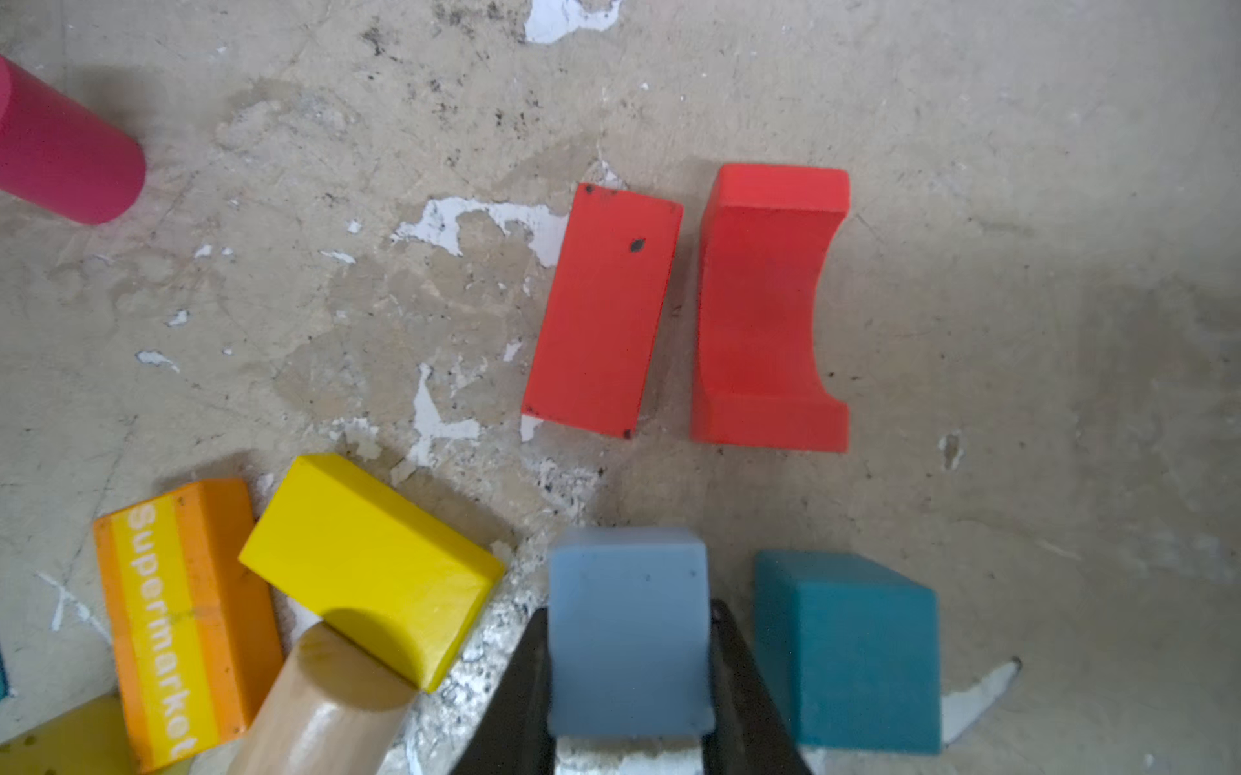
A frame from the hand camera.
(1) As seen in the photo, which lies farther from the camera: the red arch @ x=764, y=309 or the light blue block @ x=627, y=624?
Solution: red arch
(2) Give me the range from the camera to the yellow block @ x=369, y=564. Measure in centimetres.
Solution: 10.6
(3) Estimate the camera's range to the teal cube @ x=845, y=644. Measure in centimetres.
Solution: 8.6
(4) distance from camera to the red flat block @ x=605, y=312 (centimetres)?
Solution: 11.1
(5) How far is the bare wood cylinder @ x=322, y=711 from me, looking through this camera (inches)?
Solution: 3.5
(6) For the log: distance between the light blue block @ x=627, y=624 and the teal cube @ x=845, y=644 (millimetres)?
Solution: 44
